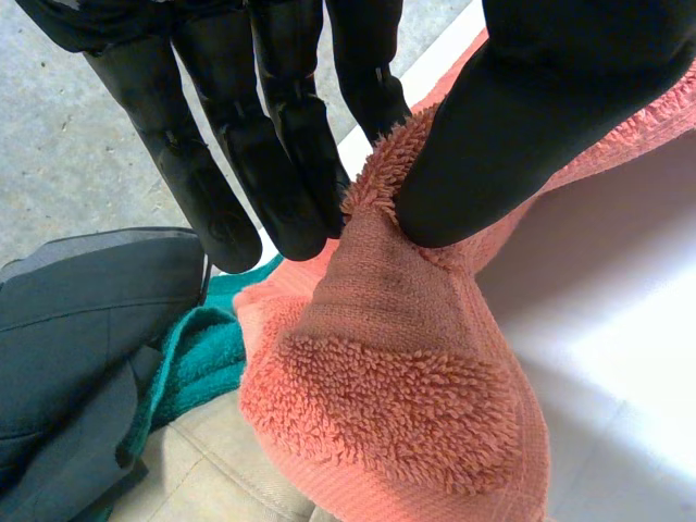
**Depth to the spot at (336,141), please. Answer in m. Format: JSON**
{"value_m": 0.668}

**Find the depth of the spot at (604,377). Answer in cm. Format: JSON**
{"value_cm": 15.4}

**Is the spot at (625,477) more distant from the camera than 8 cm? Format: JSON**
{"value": true}

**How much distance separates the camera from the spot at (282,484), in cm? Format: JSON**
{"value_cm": 16.4}

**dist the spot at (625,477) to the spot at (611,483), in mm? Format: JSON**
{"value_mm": 4}

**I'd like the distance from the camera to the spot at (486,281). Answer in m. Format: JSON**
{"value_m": 0.225}

